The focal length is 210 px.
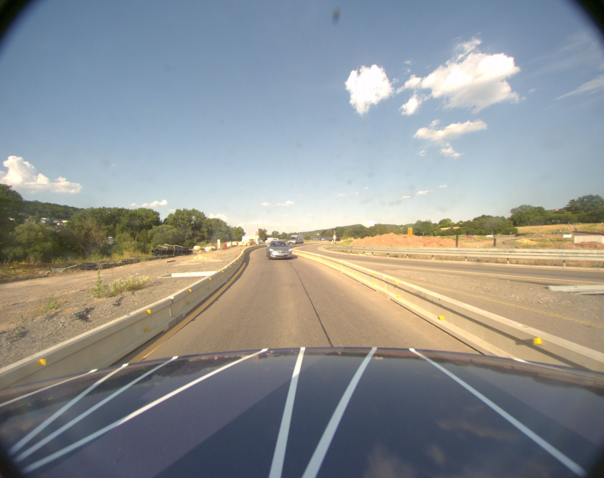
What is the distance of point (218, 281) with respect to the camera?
7.15 metres

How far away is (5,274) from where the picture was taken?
11937mm

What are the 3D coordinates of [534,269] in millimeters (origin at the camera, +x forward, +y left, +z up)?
(10837, -11826, -1437)

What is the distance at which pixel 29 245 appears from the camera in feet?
244

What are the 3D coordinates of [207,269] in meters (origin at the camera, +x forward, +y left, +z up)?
(12.20, 5.48, -1.61)

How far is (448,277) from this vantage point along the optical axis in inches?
338

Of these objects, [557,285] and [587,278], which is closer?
[557,285]

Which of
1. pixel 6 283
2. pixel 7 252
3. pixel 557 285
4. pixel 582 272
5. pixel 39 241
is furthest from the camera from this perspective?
pixel 39 241

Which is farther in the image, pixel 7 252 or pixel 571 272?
pixel 7 252

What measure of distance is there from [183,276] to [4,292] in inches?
254

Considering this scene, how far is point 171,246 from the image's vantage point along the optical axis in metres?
26.8

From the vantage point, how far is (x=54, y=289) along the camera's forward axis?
8.97 m

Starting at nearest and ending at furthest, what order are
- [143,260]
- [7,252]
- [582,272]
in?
[582,272]
[143,260]
[7,252]

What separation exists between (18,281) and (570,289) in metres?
23.3

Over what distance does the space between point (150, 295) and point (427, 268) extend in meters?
12.6

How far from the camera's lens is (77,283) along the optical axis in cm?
1047

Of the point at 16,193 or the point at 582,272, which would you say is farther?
the point at 16,193

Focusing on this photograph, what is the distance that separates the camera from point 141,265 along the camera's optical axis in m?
17.8

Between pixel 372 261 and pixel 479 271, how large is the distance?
21.8 feet

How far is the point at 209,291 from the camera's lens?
20.3ft

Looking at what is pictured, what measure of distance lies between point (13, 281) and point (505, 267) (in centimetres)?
2553

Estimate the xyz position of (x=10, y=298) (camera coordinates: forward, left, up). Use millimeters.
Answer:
(7566, 10448, -2041)

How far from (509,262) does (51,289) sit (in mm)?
24366
